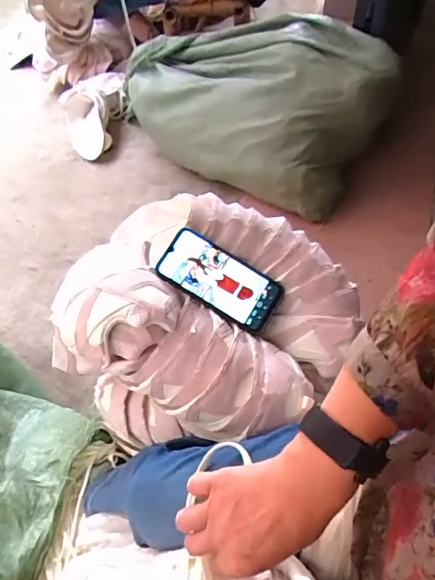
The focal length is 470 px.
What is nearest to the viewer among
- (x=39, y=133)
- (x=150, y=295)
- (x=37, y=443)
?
(x=150, y=295)

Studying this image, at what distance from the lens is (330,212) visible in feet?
4.157

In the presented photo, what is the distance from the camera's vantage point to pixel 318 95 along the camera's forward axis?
43.23 inches

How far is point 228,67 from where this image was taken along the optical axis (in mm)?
1233

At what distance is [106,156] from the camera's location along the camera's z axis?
1.563 m

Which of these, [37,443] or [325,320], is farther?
[37,443]

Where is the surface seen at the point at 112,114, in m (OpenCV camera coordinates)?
(-0.364, -0.609, 1.629)

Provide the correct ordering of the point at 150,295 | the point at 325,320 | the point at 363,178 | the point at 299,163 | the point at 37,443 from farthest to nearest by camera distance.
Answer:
the point at 363,178 > the point at 299,163 > the point at 37,443 > the point at 325,320 > the point at 150,295

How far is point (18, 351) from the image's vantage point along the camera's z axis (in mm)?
1117

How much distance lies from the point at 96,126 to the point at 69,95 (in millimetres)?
193

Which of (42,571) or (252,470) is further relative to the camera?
(42,571)

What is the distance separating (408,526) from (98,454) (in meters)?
0.581

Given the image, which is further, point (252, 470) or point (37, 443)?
point (37, 443)

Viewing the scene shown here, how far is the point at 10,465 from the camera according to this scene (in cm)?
80.0

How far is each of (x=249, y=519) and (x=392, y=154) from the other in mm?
1273

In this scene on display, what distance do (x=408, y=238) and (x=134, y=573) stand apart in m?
1.103

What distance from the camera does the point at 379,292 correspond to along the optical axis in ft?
3.805

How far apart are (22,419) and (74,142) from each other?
105.7 centimetres

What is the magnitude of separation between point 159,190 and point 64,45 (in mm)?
657

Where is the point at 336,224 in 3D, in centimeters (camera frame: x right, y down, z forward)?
(32.2, -17.8, 126.4)

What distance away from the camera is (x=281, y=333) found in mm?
647

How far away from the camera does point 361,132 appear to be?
1.219m

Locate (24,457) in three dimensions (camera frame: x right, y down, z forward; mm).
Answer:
(-327, 284, 796)
